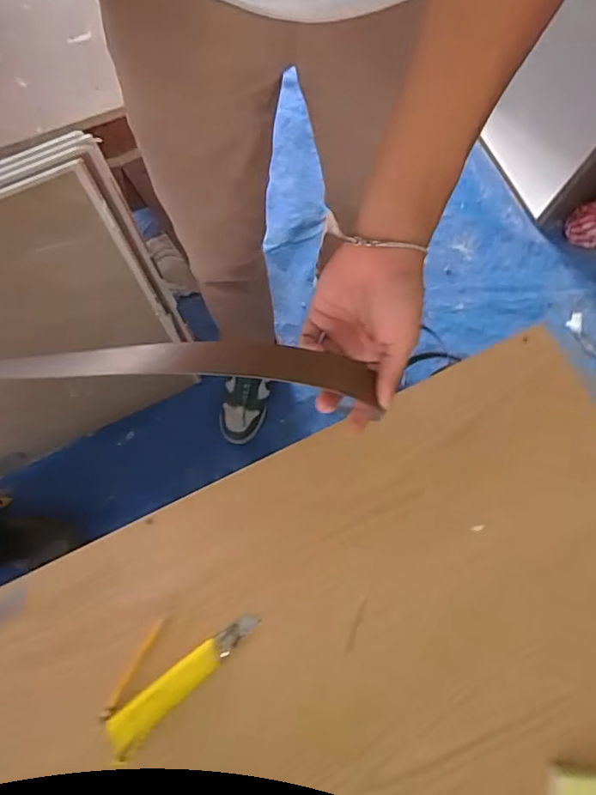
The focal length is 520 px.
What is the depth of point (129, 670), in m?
0.52
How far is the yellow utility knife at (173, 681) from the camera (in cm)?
50.6
